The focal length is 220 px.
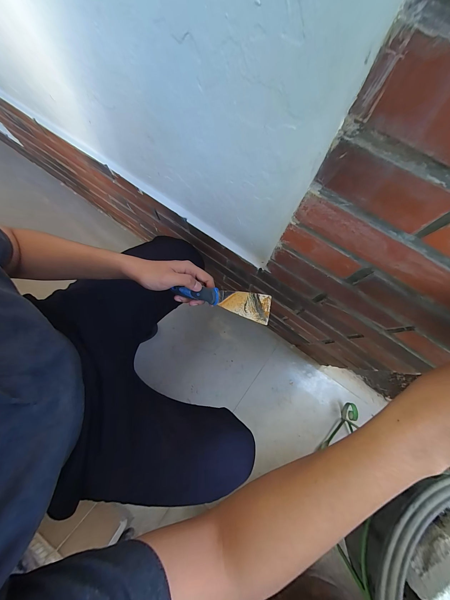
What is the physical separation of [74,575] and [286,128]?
0.454 metres

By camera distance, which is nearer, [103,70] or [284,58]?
[284,58]

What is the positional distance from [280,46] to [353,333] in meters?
0.457

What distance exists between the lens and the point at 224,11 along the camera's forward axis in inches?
7.02

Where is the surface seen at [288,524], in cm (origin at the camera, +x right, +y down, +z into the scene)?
(6.4, 22.5, 22.4)

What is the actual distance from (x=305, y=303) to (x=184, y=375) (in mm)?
558

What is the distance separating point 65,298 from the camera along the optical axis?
21.10 inches

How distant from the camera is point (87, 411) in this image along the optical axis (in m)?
0.549

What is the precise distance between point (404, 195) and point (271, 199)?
0.166 metres

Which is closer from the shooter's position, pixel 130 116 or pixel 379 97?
pixel 379 97

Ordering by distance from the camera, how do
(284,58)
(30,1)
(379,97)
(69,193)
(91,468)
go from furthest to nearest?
1. (69,193)
2. (91,468)
3. (30,1)
4. (284,58)
5. (379,97)

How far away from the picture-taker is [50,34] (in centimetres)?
32.9

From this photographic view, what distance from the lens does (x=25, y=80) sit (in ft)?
1.604

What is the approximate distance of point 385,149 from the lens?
17.6cm

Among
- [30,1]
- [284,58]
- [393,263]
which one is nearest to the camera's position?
[284,58]

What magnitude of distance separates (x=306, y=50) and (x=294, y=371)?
0.842 metres

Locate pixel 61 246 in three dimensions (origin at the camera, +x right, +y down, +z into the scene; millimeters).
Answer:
(-299, -97, 409)

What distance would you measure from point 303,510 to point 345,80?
38.2 centimetres

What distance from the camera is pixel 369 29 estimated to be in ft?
0.470

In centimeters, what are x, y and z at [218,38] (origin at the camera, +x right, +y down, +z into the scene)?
(-0.6, -23.3, 19.9)

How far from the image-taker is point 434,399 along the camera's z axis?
19.1 centimetres

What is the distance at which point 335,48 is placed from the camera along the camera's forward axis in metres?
0.159

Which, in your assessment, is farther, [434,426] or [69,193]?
[69,193]
